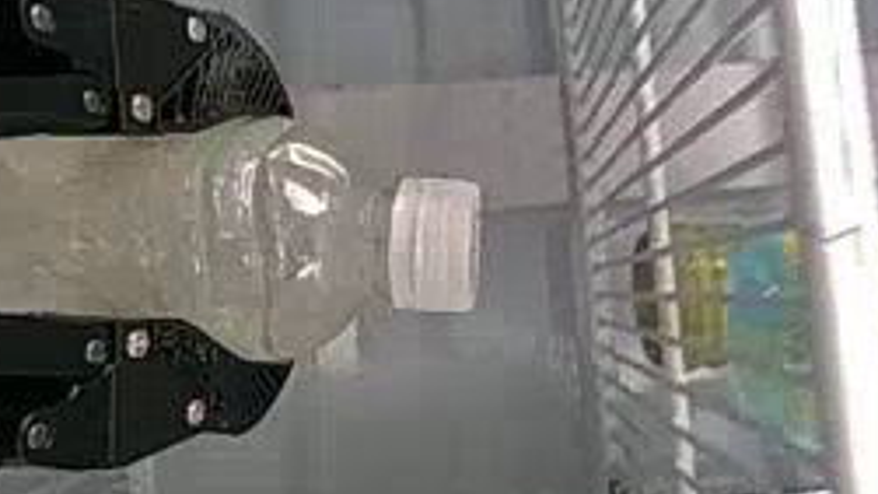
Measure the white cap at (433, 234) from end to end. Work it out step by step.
Real size ~ 2.7 cm
Edges: (433, 180), (433, 310)
Size in pixels = 310 - 180 = 130 px
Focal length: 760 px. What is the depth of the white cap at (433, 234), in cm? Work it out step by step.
Depth = focal length * real size / size in pixels = 760 * 2.7 / 130 = 15.8 cm
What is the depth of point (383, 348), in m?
0.492
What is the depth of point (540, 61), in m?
0.511
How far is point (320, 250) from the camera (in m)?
0.149
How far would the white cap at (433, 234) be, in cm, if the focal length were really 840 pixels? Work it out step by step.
Depth = focal length * real size / size in pixels = 840 * 2.7 / 130 = 17.4 cm
